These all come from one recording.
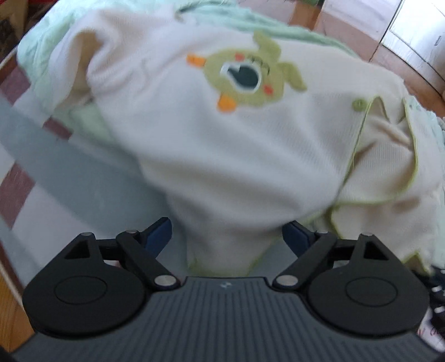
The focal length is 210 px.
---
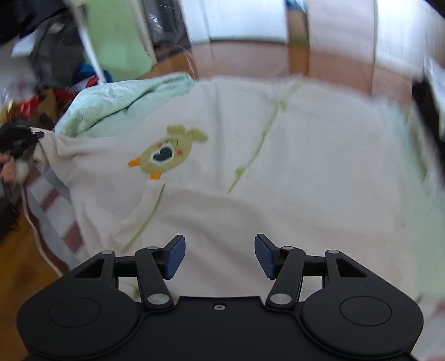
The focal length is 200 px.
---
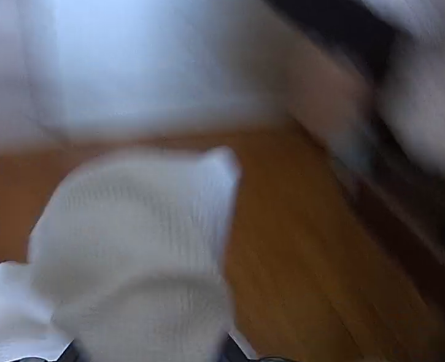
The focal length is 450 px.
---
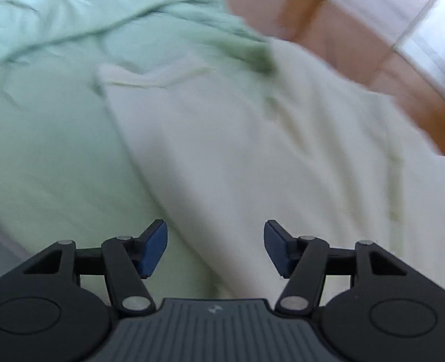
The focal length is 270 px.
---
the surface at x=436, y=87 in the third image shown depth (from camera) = 358 mm
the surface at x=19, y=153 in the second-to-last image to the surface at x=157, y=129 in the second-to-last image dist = 383 mm
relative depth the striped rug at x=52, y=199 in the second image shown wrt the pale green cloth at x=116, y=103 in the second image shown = -151 mm
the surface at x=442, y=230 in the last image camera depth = 369 mm
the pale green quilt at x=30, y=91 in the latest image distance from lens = 188 mm
